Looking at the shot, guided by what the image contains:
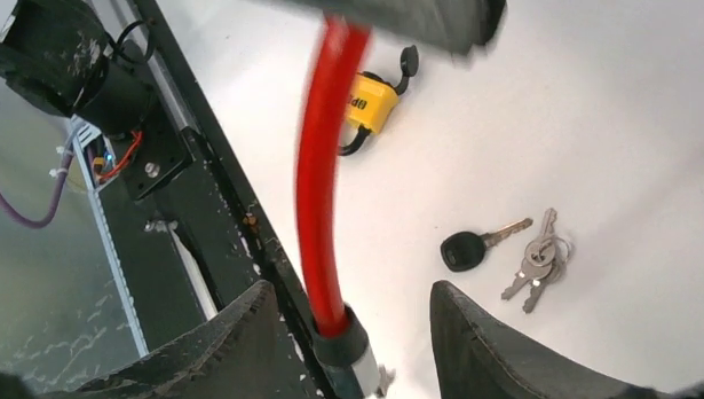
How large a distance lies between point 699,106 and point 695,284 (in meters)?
0.116

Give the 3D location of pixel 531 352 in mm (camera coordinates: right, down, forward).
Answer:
(33, 28, 87)

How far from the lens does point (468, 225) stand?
34.1 cm

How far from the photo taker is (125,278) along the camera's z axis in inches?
17.25

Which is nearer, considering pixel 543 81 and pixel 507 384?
pixel 507 384

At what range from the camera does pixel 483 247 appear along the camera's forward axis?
328 millimetres

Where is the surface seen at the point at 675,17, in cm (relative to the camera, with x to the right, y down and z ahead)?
(22.1, -12.3, 33.9)

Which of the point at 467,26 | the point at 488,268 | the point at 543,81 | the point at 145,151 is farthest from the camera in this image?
the point at 145,151

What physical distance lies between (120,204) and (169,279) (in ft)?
0.352

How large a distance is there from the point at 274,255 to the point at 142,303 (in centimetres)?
12.9

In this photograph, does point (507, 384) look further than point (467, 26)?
No

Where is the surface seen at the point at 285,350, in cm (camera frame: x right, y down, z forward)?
(-4.9, 11.1, 35.7)

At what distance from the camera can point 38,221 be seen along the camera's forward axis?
1.635 ft

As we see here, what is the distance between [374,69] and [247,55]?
141 millimetres

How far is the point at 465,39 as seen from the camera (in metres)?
0.103

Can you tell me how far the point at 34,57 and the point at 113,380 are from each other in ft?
1.314

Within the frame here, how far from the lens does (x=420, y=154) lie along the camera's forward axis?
0.375 meters

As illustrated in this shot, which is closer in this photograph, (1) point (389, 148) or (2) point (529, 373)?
(2) point (529, 373)

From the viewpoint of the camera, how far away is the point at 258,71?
0.474 meters

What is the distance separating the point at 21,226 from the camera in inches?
20.61

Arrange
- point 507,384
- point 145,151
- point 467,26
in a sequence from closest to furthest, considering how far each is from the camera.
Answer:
point 507,384, point 467,26, point 145,151

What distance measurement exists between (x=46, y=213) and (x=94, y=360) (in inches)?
7.35

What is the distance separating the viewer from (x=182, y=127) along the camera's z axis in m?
0.482
